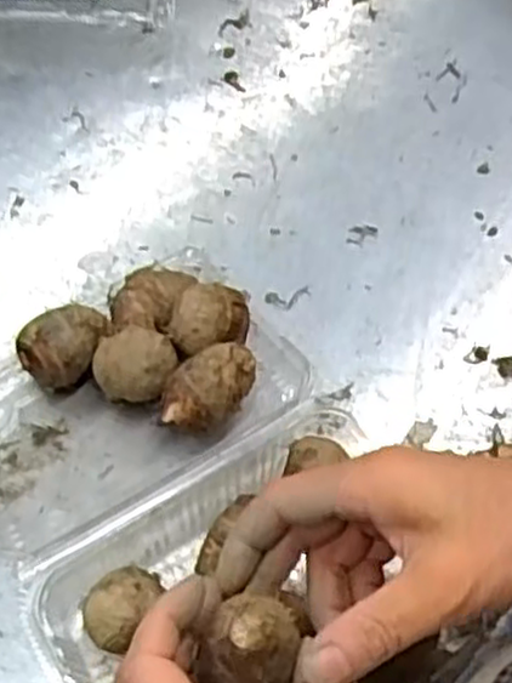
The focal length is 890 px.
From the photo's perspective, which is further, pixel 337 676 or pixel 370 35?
pixel 370 35

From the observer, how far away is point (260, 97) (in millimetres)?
563

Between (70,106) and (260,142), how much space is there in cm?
12.1

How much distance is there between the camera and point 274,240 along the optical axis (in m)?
0.520

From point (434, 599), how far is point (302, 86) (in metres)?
0.371

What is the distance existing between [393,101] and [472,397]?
20.5cm

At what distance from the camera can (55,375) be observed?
1.455 feet

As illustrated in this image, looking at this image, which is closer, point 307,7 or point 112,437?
point 112,437

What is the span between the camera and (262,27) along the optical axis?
1.945 feet

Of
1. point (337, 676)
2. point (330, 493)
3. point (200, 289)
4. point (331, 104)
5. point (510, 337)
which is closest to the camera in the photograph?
point (337, 676)

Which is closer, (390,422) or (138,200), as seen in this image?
(390,422)

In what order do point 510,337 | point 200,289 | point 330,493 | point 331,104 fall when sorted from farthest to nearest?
point 331,104 > point 510,337 > point 200,289 > point 330,493

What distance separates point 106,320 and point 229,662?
8.09 inches

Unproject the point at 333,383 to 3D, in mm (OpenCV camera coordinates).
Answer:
(41, 23, 479)

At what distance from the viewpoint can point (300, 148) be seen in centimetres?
54.7

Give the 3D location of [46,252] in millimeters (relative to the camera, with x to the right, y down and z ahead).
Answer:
(-119, -51, 507)

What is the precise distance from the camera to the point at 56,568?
383 mm

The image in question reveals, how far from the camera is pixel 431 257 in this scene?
522 mm

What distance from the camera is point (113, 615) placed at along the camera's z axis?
376 millimetres

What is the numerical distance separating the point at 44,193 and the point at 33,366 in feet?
0.418

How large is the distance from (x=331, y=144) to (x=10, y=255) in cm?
20.6

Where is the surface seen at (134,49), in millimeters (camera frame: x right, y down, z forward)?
(-80, -192, 581)

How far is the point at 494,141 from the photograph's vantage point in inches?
22.22
